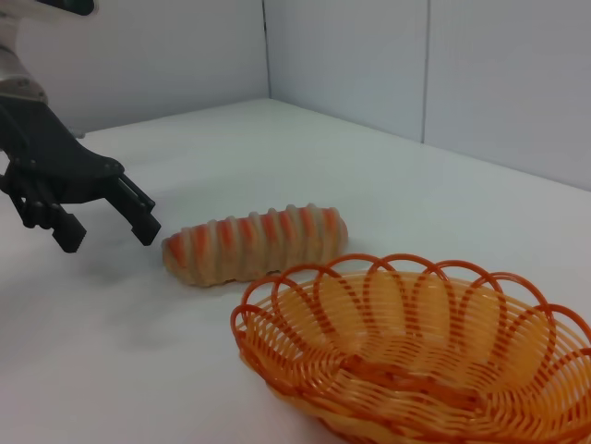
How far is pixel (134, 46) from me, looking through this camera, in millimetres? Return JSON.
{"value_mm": 909}

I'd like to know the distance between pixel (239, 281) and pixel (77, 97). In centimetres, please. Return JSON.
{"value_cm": 59.8}

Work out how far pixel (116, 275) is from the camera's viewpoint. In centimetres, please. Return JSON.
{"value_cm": 46.9}

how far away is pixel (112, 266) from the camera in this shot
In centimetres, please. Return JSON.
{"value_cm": 48.3}

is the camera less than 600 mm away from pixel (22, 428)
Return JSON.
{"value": true}

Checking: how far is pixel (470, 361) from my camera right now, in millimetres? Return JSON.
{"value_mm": 329}

